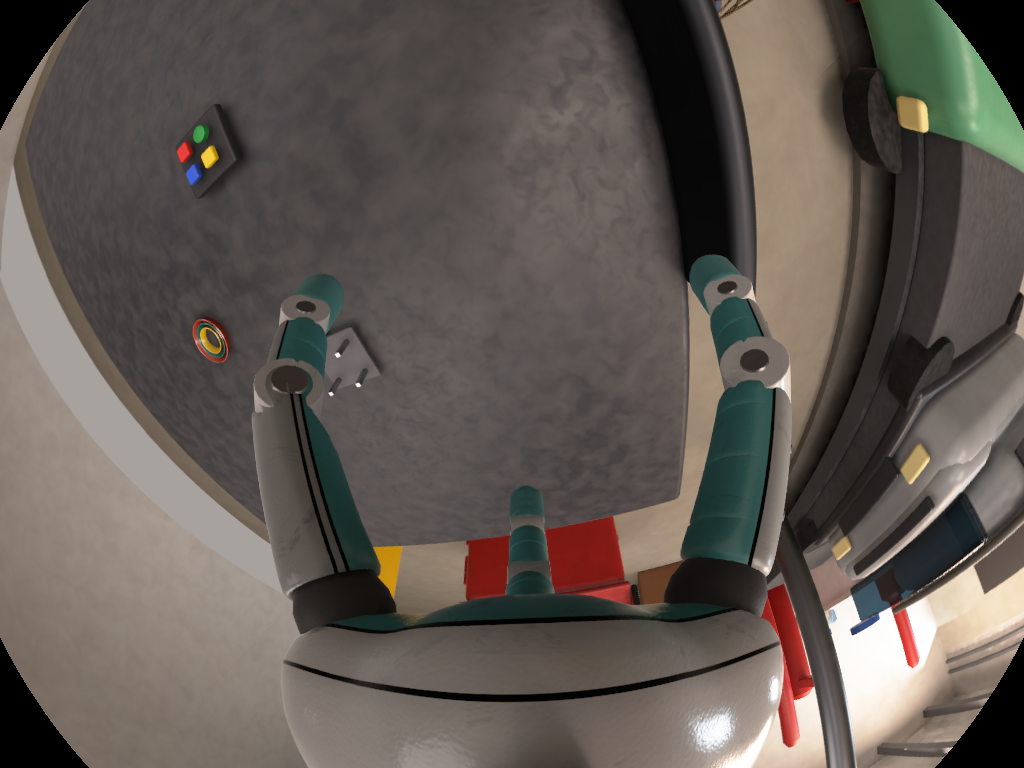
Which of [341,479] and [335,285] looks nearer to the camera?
[341,479]

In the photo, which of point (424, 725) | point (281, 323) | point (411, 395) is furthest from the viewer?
point (411, 395)

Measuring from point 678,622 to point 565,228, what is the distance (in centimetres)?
44.4

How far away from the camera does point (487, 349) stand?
52.7cm

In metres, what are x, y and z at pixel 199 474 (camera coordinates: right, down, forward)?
(-3.439, 0.996, 2.591)

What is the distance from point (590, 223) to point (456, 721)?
46.4cm

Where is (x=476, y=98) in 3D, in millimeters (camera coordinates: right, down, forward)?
(-41, -332, 303)

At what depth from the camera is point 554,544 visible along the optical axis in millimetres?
1971

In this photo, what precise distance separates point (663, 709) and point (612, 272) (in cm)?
48.3

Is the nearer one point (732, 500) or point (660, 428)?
point (732, 500)

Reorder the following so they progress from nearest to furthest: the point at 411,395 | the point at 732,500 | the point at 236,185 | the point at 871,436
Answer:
the point at 732,500 → the point at 236,185 → the point at 411,395 → the point at 871,436

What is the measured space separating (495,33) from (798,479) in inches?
154.39

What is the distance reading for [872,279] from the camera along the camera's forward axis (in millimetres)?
1223

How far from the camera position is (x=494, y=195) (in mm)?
382

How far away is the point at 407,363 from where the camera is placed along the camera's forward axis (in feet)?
1.775

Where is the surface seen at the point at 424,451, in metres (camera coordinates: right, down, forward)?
(-0.178, 0.138, 0.678)

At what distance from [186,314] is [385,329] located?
0.453 m

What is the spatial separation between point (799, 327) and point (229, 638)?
30.504ft

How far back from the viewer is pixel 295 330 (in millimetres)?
81

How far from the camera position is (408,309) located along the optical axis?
481mm

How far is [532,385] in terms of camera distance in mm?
572

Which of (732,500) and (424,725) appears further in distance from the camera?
(732,500)

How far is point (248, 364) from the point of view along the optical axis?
0.534m
